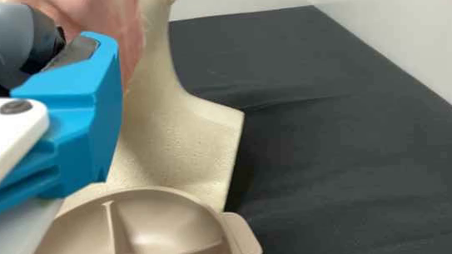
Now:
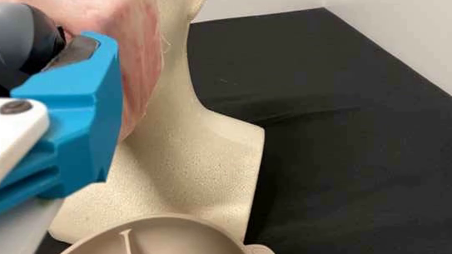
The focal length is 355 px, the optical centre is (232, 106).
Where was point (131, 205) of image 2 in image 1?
[116, 180]
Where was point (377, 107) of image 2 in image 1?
[354, 97]
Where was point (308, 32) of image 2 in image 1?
[295, 28]
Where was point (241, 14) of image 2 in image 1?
[232, 10]
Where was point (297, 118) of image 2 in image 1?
[279, 107]
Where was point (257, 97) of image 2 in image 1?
[242, 87]
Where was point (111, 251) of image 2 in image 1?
[95, 219]
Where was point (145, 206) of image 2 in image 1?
[128, 180]
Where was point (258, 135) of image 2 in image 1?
[237, 117]
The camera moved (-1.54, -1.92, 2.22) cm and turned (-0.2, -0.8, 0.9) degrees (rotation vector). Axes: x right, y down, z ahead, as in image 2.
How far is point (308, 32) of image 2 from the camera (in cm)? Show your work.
Match in image 1: (295, 28)
Lens distortion: small
Corrected for the turn = (295, 28) rotated by (0.2, 0.8, -0.9) degrees = (299, 25)
Shift in x = 299 - 308 = -9 px, too small to triangulate
Estimated depth ~ 80.4 cm
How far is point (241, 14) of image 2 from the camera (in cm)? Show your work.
Match in image 1: (232, 10)
Lens distortion: small
Corrected for the turn = (232, 10) rotated by (0.2, 0.8, -0.9) degrees = (235, 9)
Shift in x = 235 - 241 = -6 px, too small to triangulate
Estimated depth ~ 97.6 cm
